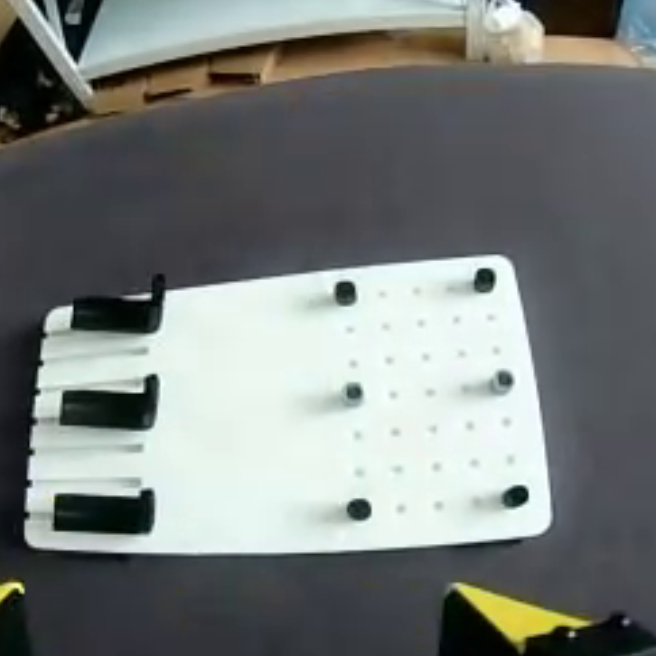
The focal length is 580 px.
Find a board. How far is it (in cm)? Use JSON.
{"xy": [285, 402], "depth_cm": 31.1}
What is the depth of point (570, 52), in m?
1.205
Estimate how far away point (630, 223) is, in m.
0.299
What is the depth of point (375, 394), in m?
0.301
